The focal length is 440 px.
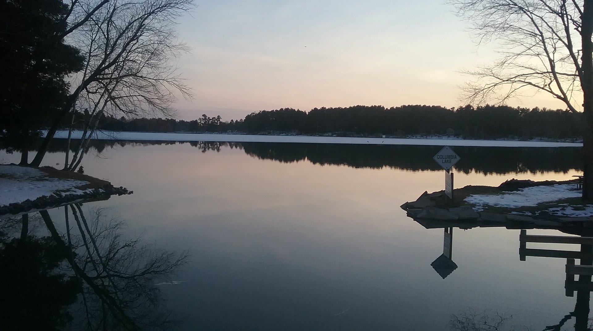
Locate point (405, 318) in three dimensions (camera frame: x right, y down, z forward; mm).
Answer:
(1334, 1871, 5434)

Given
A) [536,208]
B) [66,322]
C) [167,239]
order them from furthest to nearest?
[536,208] → [167,239] → [66,322]

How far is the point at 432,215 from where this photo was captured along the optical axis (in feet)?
40.4

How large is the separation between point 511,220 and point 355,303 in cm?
771

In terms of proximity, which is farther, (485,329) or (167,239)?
(167,239)

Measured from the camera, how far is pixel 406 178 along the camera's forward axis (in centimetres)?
2316

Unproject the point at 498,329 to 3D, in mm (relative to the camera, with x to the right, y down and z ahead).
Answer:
(2354, 1912, 5164)

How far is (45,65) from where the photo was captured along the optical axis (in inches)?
616

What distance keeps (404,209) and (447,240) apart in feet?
13.1

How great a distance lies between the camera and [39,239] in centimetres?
905

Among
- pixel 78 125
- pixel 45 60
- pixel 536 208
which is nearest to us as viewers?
pixel 536 208

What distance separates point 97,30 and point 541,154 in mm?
47382

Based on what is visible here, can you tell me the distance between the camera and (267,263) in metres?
7.66

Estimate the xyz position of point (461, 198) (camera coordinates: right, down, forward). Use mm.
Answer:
(5376, 1079, 14414)

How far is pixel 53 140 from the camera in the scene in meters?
63.4

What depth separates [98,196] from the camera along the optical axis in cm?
1530

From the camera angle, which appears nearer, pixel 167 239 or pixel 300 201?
pixel 167 239

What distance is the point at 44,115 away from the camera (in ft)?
54.5

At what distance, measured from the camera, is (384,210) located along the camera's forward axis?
13.5 meters

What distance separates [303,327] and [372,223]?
21.6 feet

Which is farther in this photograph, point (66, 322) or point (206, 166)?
point (206, 166)

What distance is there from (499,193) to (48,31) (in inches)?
646

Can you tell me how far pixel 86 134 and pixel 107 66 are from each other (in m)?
3.74
